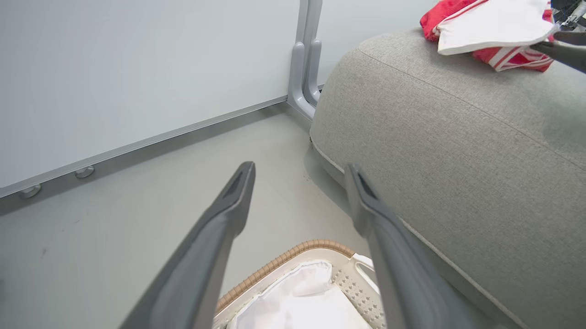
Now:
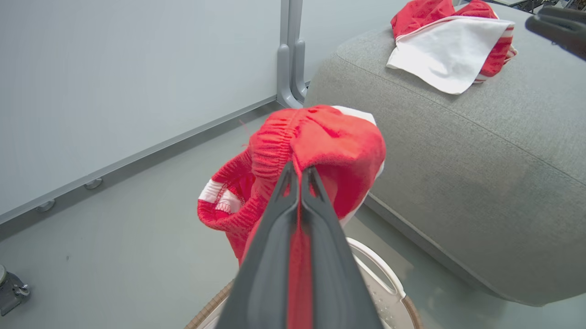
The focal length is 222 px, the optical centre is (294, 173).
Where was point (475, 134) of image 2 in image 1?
[520, 144]
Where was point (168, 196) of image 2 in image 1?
[162, 192]
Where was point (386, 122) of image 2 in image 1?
[413, 126]
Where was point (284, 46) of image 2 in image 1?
[300, 44]
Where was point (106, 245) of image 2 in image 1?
[88, 241]
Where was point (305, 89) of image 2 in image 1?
[317, 92]
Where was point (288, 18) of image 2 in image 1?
[306, 14]
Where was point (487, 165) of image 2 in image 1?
[533, 181]
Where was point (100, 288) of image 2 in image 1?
[74, 289]
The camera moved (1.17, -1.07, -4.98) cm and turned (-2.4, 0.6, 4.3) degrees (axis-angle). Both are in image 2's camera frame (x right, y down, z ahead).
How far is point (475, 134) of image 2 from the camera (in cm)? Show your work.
Match in image 1: (520, 144)
Lens distortion: too large to triangulate
Depth by eye ≈ 30.9 cm
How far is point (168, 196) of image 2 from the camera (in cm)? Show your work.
Match in image 1: (162, 192)
Lens distortion: small
With the camera's turn undone = (162, 192) rotated by (2.4, -0.6, -4.3) degrees = (161, 193)
Shift in x = 161 − 168 = -7 px, too small to triangulate
Depth by eye ≈ 56.9 cm
